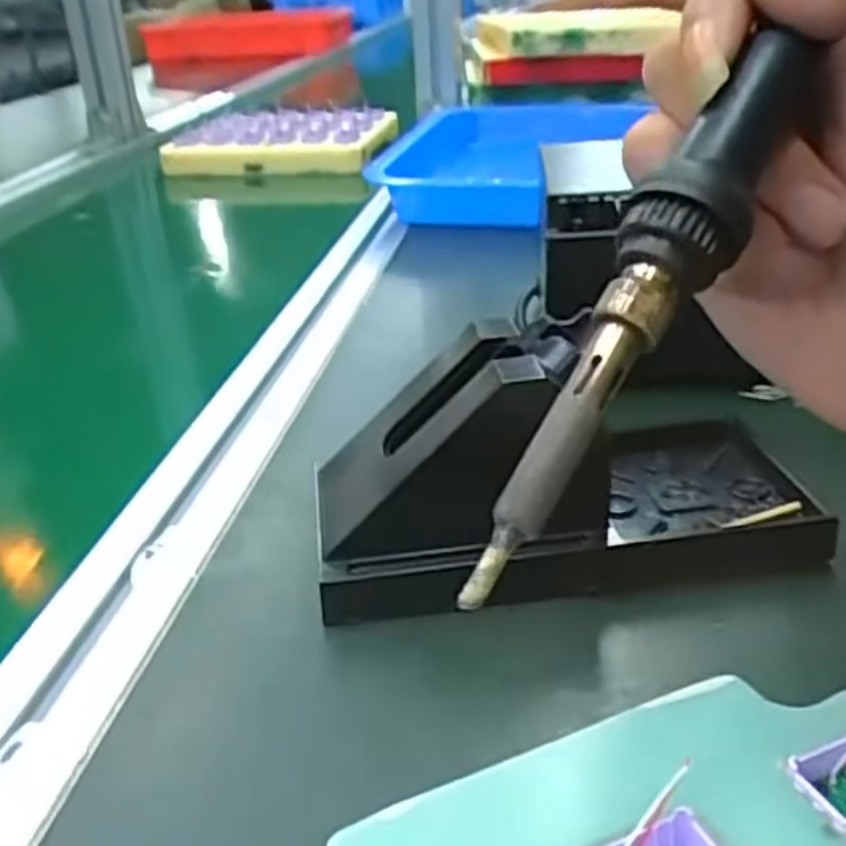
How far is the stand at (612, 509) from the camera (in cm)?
28.6
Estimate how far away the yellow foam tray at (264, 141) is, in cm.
88.7
